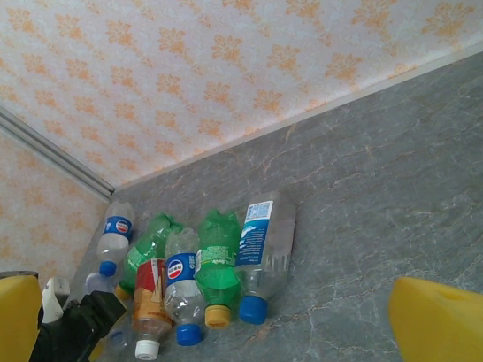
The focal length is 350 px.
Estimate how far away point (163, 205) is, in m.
0.72
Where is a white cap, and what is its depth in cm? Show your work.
Location: (147, 348)
Opposite edges: (135, 348), (157, 351)
Size in pixels = sqrt((157 - 135)^2 + (351 - 348)^2) = 22 px
Actual size: about 2.9 cm
Distance from the camera = focal length * actual size / size in pixels = 350 * 2.9 / 22 = 46.1 cm
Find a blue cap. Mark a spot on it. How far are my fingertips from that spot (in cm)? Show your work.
Where the fingertips would meet: pixel (216, 293), depth: about 9.3 cm
Blue cap: pixel (253, 308), depth: about 37.9 cm
Forward = object depth - fingertip depth = 37.9 - 9.3 = 28.6 cm
Right of the fingertips: about 4.2 cm
Down from the fingertips: about 12.4 cm
Straight-line distance = sqrt(forward^2 + right^2 + down^2) = sqrt(28.6^2 + 4.2^2 + 12.4^2) = 31.5 cm
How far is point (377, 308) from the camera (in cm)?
33.5
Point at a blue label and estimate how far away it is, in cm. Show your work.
Location: (180, 265)
Opposite edges: (180, 253), (180, 280)
Size in pixels = 280 - 253 = 27 px
Actual size: about 3.7 cm
Distance from the camera = focal length * actual size / size in pixels = 350 * 3.7 / 27 = 48.0 cm
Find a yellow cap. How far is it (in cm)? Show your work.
Location: (218, 314)
Opposite edges: (205, 317), (230, 317)
Size in pixels = 230 - 205 = 25 px
Actual size: about 2.9 cm
Distance from the camera = focal length * actual size / size in pixels = 350 * 2.9 / 25 = 40.6 cm
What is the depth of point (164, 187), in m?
0.77
